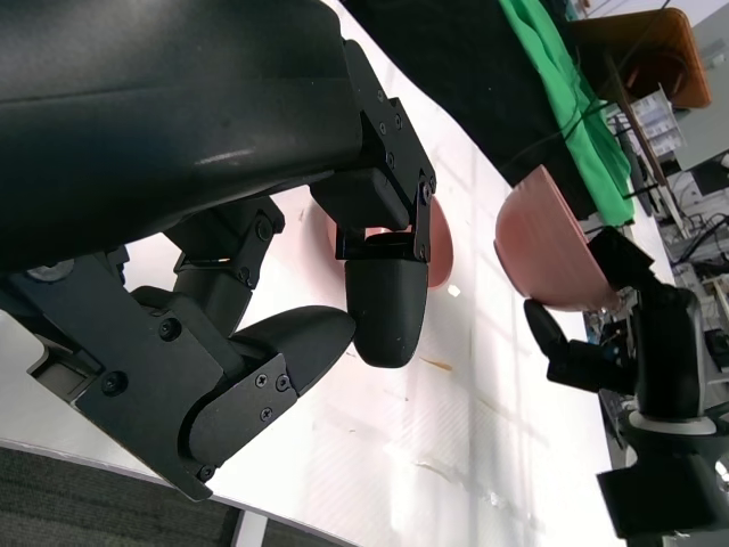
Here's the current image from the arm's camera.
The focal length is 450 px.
Operator: camera to the spot at pixel <390, 441> distance pls
Robot: 32.7 centimeters.
Operator: Looking at this photo, what's the depth of the spot at pixel <543, 131>?
Robot: 89.7 centimeters.
Operator: Estimate the distance that separates the spot at pixel <614, 171> and the spot at pixel <557, 367>.
Robot: 89.2 centimeters.
Operator: Say whether the spot at pixel <557, 367> is located less than 10 centimeters from the camera that shot this. Answer yes or no.
Robot: No.
